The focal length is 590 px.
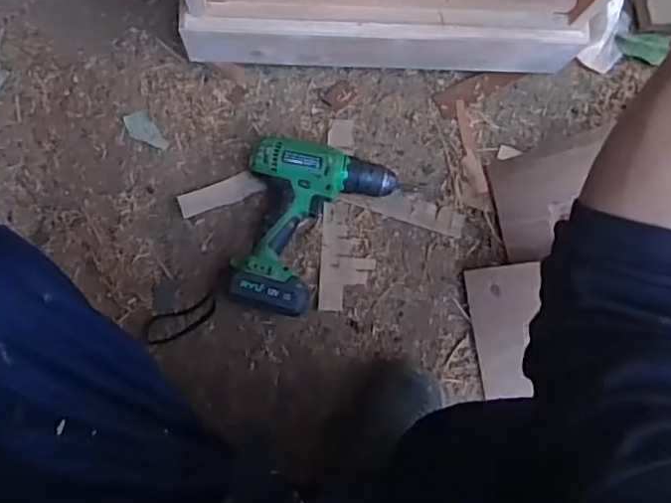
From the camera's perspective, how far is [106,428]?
1.304 feet

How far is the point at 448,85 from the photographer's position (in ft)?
2.615

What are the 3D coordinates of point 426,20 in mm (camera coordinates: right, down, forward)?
(105, -267, 677)

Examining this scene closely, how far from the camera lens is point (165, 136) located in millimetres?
764

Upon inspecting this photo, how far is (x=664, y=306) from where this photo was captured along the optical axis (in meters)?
0.321

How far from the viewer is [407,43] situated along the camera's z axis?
2.276 feet

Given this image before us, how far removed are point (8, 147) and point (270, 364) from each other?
440mm

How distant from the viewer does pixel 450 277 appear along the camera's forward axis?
76.9cm

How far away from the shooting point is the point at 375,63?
735 mm

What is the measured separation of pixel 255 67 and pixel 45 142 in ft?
0.956

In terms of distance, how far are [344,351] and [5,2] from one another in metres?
0.641

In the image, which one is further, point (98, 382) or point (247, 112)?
point (247, 112)

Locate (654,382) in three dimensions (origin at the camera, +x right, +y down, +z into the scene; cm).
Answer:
(15.2, 6.2, 29.7)

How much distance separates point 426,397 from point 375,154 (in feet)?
1.020

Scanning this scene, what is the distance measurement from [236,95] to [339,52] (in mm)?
153

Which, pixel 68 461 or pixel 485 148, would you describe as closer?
pixel 68 461

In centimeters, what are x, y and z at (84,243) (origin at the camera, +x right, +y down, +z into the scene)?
(-31.8, -1.1, 73.8)

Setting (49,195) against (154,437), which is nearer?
(154,437)

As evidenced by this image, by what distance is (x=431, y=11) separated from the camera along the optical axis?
26.37 inches

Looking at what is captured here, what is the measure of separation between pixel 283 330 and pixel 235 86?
325 mm

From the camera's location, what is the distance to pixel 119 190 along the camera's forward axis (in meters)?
0.748
